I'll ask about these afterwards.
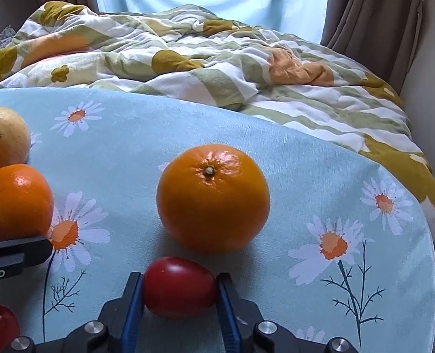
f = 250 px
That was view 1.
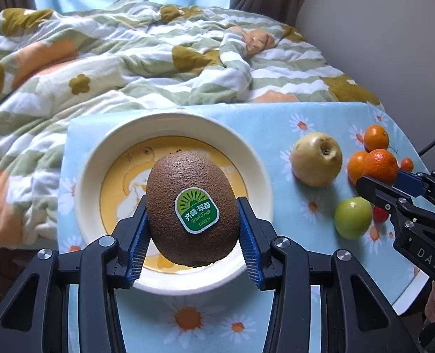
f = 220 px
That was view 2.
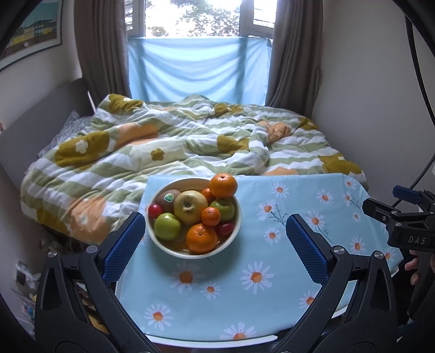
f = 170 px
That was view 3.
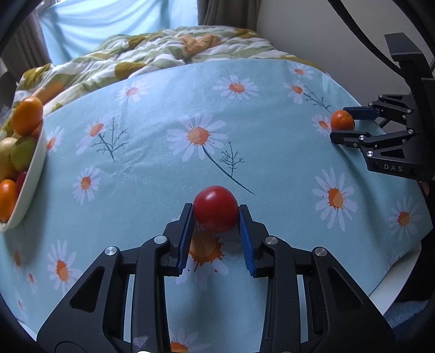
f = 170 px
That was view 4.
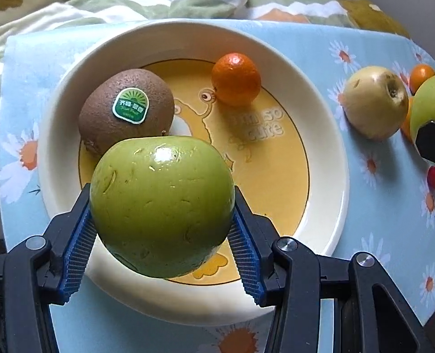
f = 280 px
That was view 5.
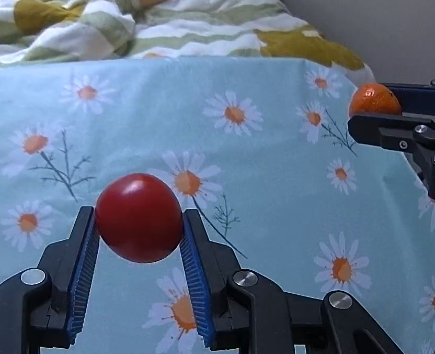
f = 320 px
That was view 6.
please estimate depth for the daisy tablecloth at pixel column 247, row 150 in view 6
about 29.8 centimeters
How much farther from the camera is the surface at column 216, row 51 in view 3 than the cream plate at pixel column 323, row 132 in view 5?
101.5 centimeters
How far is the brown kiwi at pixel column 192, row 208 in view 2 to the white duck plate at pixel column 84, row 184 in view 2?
about 15.0 centimeters
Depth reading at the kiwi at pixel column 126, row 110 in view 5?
about 13.4 centimeters
